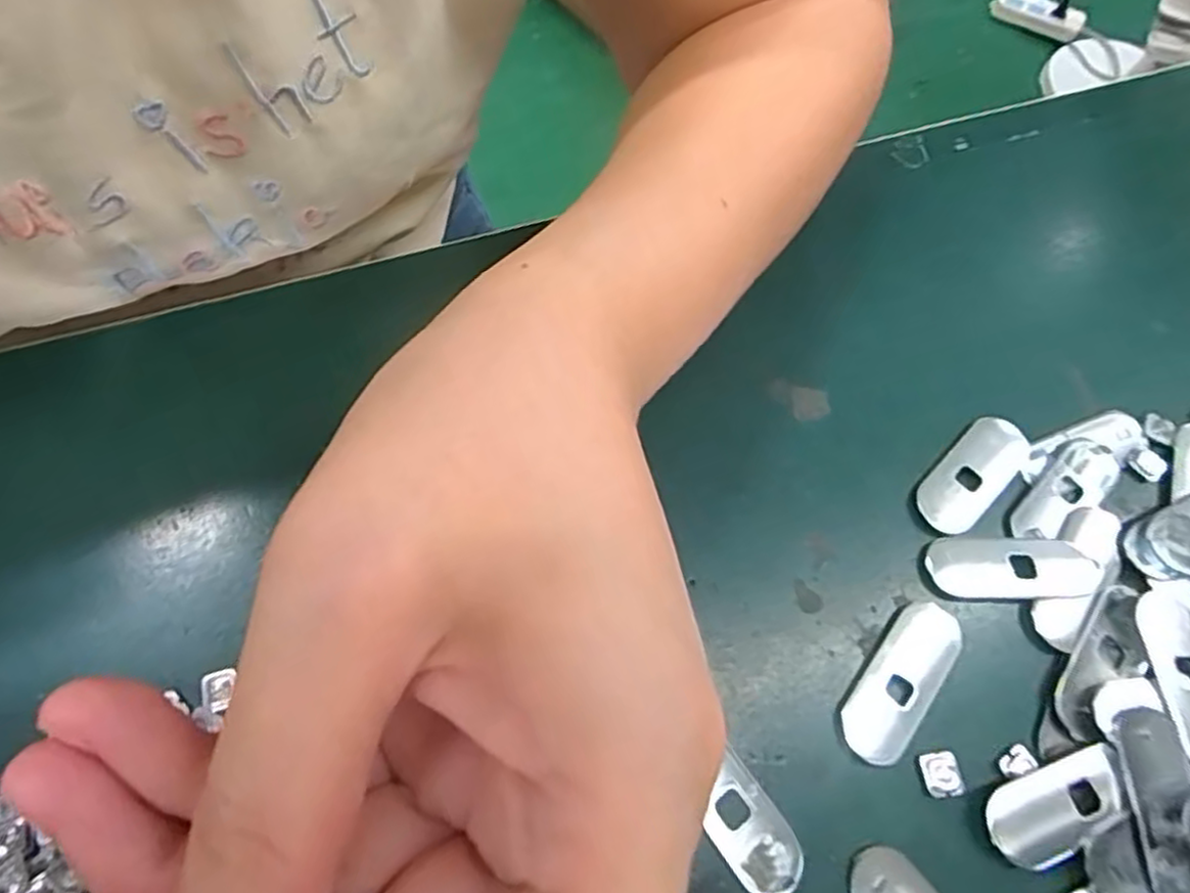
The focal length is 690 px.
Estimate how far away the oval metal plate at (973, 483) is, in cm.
23.3
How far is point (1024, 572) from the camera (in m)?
0.215
